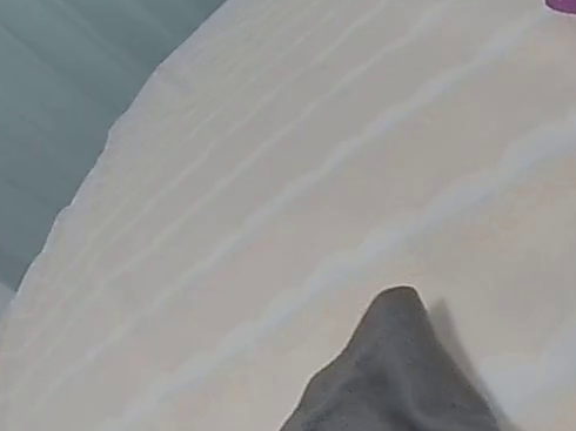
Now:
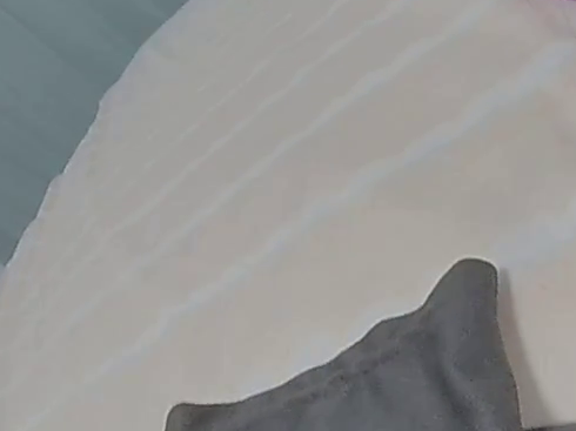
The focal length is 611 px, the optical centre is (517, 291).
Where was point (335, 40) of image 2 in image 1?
[347, 69]
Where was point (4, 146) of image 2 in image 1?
[16, 172]
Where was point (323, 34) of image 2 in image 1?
[334, 62]
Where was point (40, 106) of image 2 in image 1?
[52, 132]
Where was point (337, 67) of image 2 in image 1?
[349, 100]
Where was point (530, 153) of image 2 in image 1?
out of view
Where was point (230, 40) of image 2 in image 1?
[237, 68]
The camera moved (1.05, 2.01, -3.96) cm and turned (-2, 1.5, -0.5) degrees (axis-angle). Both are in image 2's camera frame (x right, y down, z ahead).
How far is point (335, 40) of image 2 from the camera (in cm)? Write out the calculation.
Match in image 1: (347, 69)
Lens distortion: too large to triangulate
Estimated depth ≈ 35.7 cm
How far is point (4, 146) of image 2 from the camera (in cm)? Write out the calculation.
Match in image 1: (16, 172)
Lens distortion: too large to triangulate
Estimated depth ≈ 156.8 cm
